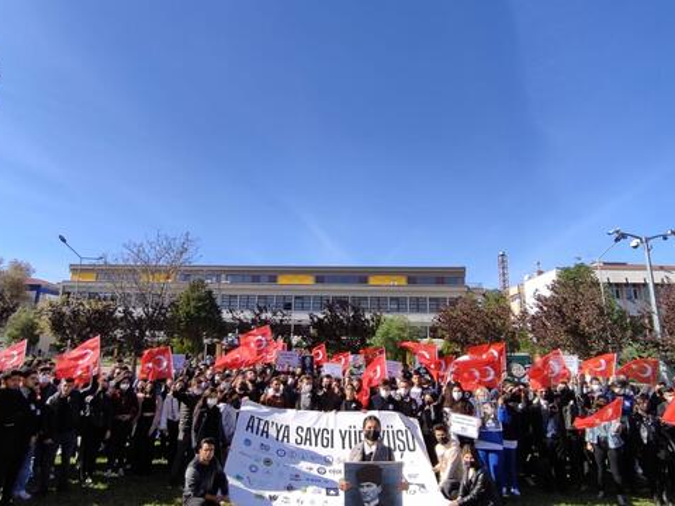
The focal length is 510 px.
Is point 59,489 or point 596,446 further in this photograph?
point 596,446

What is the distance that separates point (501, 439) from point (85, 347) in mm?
8839

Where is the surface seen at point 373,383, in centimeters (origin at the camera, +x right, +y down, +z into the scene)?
(88, 329, 1291)

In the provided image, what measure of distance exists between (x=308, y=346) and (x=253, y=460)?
96.3 ft

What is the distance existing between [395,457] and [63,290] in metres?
77.3

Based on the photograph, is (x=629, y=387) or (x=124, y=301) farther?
(x=124, y=301)

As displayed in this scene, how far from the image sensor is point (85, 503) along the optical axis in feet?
27.1

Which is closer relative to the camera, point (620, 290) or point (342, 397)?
point (342, 397)

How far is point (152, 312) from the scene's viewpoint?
30.3 meters

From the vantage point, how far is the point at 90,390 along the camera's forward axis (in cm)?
1003

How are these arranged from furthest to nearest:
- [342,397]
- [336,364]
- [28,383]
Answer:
[336,364] → [342,397] → [28,383]

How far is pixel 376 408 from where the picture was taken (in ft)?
37.6

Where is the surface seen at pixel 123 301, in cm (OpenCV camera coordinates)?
(-1550, 351, 3538)

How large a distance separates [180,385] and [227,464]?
270cm

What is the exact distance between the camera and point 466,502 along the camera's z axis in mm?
7471

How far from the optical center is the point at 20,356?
1112 cm

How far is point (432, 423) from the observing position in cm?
1097

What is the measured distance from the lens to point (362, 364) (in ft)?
74.4

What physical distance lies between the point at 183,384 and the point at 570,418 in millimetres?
8306

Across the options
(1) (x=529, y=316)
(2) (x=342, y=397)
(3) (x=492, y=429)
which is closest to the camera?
(3) (x=492, y=429)

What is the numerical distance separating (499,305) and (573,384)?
2689cm

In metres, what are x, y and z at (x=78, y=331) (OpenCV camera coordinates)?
(-17.02, 5.13, 31.89)

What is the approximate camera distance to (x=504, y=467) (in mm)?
10418
